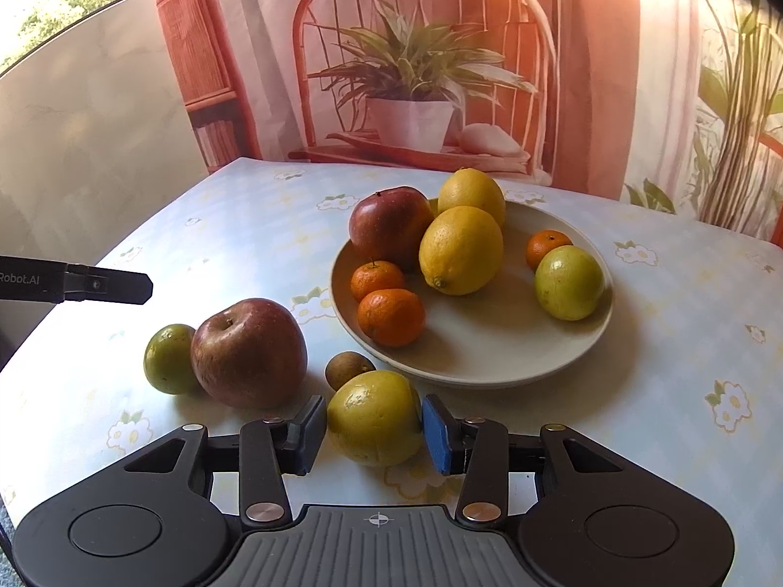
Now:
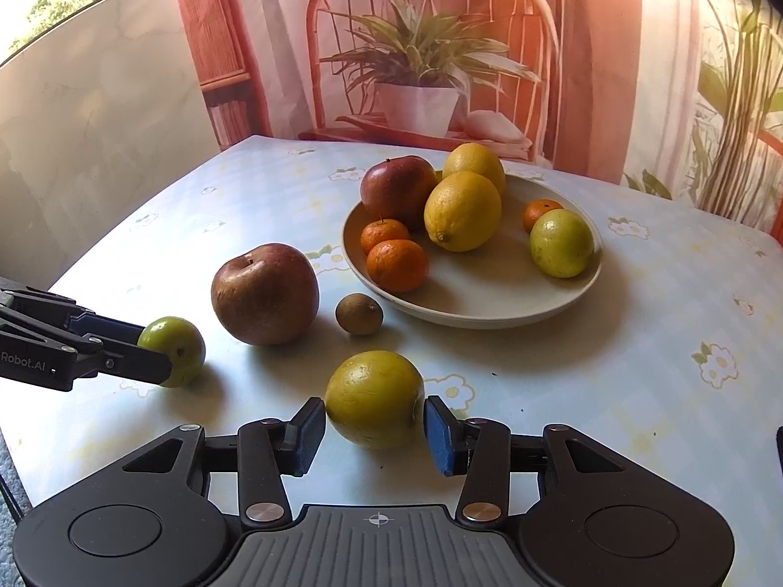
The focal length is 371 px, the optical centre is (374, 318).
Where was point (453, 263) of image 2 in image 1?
[452, 307]
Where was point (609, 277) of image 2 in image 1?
[618, 314]
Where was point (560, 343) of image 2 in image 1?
[568, 398]
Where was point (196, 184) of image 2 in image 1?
[181, 213]
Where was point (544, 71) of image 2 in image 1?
[541, 81]
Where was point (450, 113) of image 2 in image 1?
[444, 127]
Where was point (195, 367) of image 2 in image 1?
hidden
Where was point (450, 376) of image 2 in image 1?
hidden
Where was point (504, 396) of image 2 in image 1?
hidden
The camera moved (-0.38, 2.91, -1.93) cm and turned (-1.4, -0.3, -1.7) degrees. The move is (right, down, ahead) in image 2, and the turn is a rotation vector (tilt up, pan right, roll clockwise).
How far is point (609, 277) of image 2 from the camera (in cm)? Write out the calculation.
In image 1: (618, 314)
Lens distortion: too large to triangulate
Estimated depth ~ 24.1 cm
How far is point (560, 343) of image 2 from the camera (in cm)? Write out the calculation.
In image 1: (568, 398)
Lens distortion: too large to triangulate
Estimated depth ~ 20.7 cm
